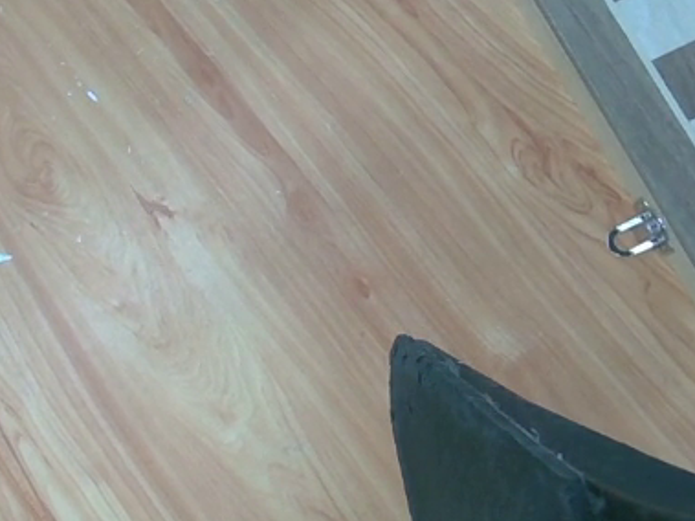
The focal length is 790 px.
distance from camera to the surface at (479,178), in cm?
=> 39.3
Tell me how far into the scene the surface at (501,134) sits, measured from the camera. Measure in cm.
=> 39.6
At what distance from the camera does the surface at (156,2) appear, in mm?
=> 414
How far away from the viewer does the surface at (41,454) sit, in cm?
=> 38.0
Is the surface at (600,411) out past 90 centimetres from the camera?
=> No
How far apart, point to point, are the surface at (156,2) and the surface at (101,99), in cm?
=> 6.1
